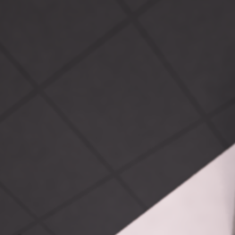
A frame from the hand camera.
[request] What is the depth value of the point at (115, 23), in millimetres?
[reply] 129 millimetres
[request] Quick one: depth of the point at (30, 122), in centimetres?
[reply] 15 centimetres
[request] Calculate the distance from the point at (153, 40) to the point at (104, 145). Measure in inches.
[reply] 2 inches
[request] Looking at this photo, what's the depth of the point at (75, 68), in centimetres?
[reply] 14 centimetres
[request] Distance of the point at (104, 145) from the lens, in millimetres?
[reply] 152 millimetres
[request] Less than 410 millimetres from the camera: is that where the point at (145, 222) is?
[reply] Yep
